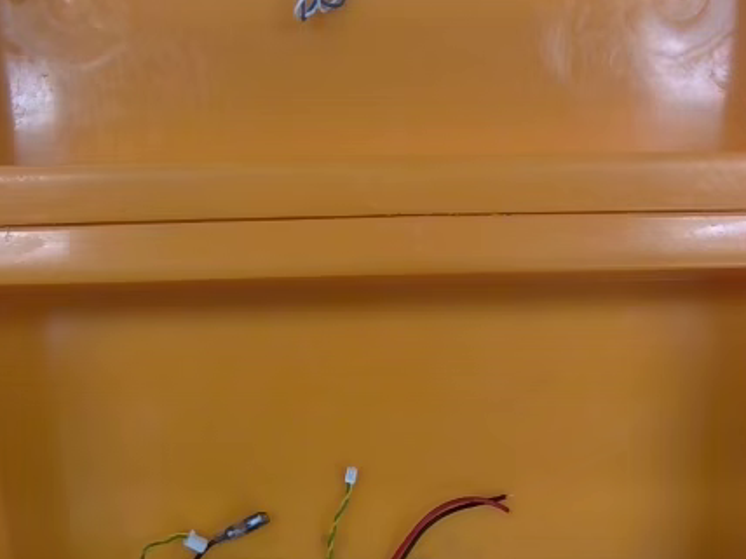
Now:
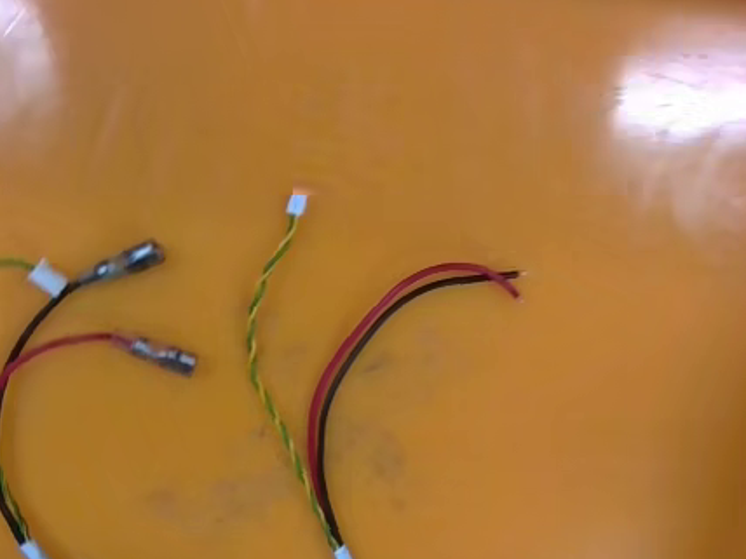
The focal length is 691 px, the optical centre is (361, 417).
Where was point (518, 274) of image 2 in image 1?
[506, 496]
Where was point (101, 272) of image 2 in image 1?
[230, 534]
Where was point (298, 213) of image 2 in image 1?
[353, 481]
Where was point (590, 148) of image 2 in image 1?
[543, 411]
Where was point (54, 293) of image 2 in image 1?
[201, 551]
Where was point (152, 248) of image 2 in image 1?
[261, 516]
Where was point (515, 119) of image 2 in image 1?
[488, 401]
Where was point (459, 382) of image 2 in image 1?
out of view
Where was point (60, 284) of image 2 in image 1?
[203, 545]
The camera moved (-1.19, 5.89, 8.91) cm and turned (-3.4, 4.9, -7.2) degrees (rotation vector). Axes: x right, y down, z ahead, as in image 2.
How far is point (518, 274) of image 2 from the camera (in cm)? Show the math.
Same point in image 1: (506, 496)
Lens distortion: small
Corrected for the turn = (506, 496) rotated by (3.4, -4.9, 7.2) degrees = (437, 468)
Shift in y = 468 − 274 = 194 px
Pixels from centre = 468 − 417 = 51 px
Depth = (focal length × move down − pixels from centre × move ahead) / shift = (691 × 5.89 − 51 × 8.91) / 194 = (4069.99 − 454.41) / 194 = 3615.58 / 194 = 18.6 cm
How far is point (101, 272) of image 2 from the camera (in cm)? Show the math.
Same point in image 1: (230, 534)
Lens distortion: small
Corrected for the turn = (230, 534) rotated by (3.4, -4.9, 7.2) degrees = (158, 473)
Shift in y = 473 − 272 = 201 px
Pixels from centre = 473 − 417 = 56 px
Depth = (focal length × move down − pixels from centre × move ahead) / shift = (691 × 5.89 − 56 × 8.91) / 201 = (4069.99 − 498.96) / 201 = 3571.03 / 201 = 17.8 cm
